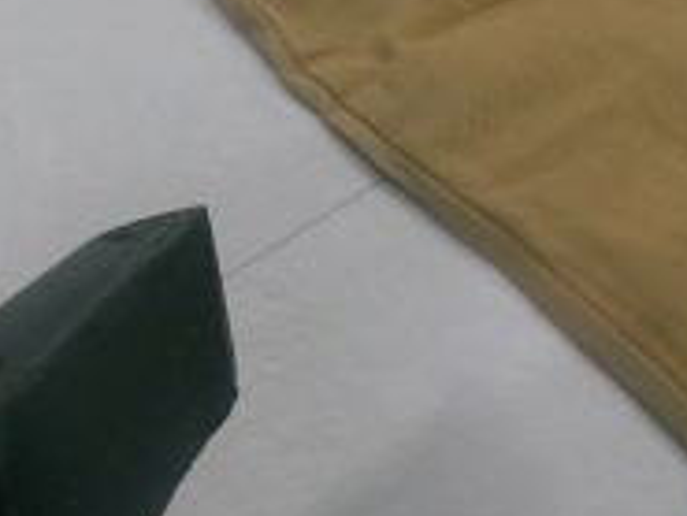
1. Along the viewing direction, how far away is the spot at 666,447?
approx. 5.4in
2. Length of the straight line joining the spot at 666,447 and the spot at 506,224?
approx. 2.2in
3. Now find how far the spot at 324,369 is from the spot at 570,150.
approx. 2.8in
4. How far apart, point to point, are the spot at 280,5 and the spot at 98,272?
approx. 5.1in
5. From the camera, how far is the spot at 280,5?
approx. 7.8in
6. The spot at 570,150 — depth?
approx. 6.7in
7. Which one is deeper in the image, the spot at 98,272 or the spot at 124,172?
the spot at 124,172
